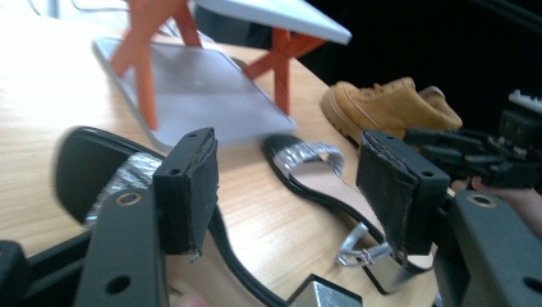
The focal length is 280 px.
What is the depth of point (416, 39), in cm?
120.0
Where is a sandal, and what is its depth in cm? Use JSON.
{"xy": [294, 168], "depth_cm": 36.2}
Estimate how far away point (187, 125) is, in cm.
34.5
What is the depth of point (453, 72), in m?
1.10
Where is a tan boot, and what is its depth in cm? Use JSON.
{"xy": [389, 109], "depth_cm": 43.1}
